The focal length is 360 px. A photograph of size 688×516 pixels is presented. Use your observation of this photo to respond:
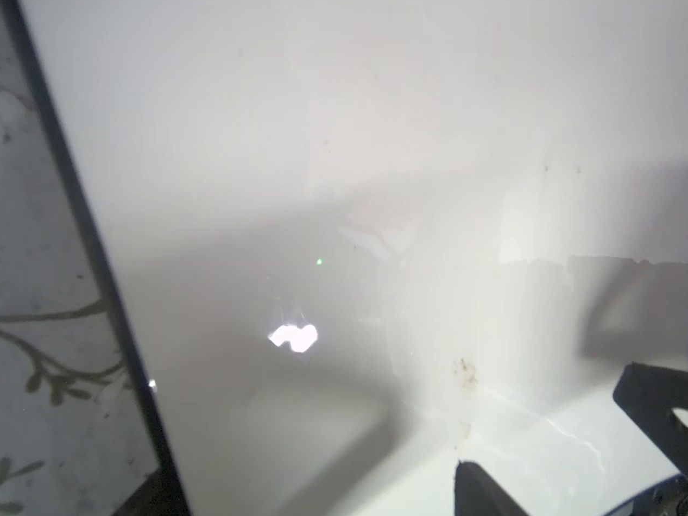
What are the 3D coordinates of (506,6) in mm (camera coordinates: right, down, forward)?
(40, -58, 96)

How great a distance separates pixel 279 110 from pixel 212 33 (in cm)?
1.7

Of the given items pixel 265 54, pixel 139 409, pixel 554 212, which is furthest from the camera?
pixel 554 212

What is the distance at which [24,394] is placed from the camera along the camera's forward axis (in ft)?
0.257

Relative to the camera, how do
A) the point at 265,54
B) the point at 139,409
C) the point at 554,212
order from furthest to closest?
the point at 554,212, the point at 139,409, the point at 265,54

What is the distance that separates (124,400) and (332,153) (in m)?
0.077

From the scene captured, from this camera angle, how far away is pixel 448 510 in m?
0.128

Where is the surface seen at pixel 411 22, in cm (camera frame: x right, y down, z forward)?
(1.5, -4.8, 8.4)

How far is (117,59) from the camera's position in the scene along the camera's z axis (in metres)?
0.070

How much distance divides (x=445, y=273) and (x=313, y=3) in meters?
0.066

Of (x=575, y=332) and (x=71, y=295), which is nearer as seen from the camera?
(x=71, y=295)

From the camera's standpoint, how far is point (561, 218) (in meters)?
0.118

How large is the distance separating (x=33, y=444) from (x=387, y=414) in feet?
0.298

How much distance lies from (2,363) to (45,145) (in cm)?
4.6

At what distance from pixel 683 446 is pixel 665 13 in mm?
129

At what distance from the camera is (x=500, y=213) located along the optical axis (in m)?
0.106

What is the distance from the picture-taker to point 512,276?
0.113 metres

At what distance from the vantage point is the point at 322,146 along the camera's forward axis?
3.07 inches

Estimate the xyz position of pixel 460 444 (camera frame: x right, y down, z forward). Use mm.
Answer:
(39, 60, 123)

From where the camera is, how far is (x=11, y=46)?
7.0 cm

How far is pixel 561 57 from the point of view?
0.356 ft

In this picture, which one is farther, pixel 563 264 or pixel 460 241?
pixel 563 264

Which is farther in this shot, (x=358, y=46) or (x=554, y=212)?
(x=554, y=212)
